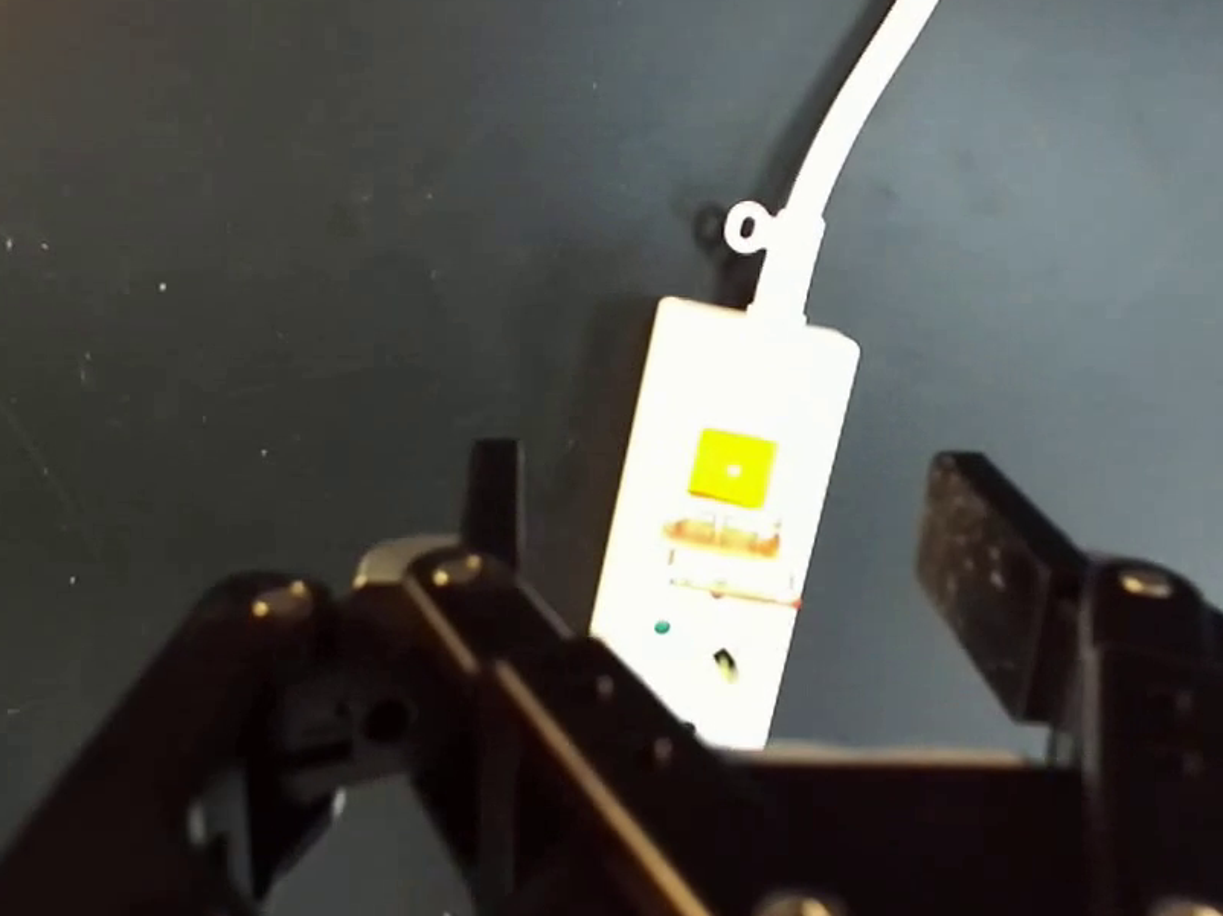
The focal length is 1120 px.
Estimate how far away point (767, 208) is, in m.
0.324
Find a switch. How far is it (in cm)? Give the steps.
Location: (731, 468)
Opposite edges: (695, 459), (768, 476)
Span in pixels = √((768 - 695)² + (476 - 459)²) = 75 px
Actual span ≈ 2.1 cm
Depth = focal length × actual span / span in pixels = 1120 × 2.1 / 75 = 31.4 cm
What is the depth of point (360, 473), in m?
0.338
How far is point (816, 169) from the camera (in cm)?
32.0
